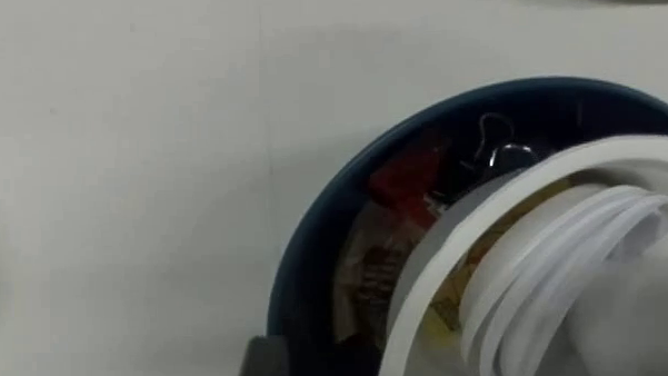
Report the depth value at the dark-blue bowl at [313, 323].
It's 0.290 metres away.

Please tell me the depth of the surface at [408, 258] as seen from the camera.
It's about 0.263 metres away.

What is the true 3D distance from the dark-blue bowl at [313, 323] to the white mug at [630, 334]?
Roughly 0.108 metres.

